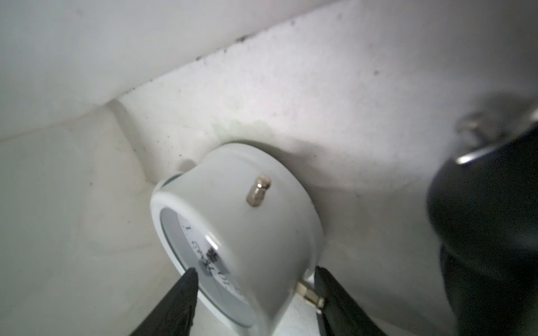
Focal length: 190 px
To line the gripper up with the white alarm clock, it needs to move 1.1 centimeters to the left.
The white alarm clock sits 8.0 centimeters from the camera.
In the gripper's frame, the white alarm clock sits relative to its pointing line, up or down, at 3.2 centimeters up.
